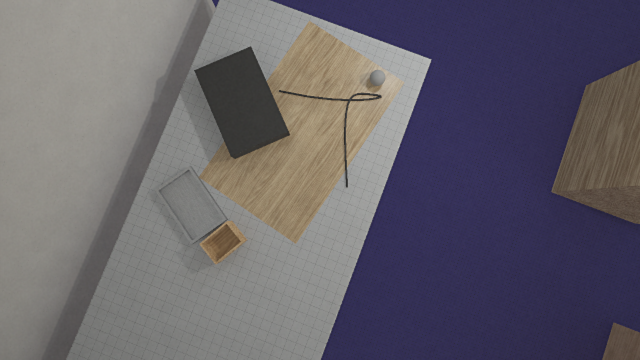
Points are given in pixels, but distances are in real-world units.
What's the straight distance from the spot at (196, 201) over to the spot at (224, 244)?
5.5 inches
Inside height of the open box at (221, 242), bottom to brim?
1.9 inches
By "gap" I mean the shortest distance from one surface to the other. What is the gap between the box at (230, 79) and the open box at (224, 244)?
6.6 inches
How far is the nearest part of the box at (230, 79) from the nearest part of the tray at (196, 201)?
4.2 inches
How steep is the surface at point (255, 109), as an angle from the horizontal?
0°
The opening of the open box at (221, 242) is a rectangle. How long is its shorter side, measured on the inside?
2.3 inches
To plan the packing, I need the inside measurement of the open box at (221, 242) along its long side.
3.2 inches
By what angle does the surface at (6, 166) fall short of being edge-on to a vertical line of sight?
0°
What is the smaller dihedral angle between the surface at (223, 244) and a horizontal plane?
0°
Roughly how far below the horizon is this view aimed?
85°
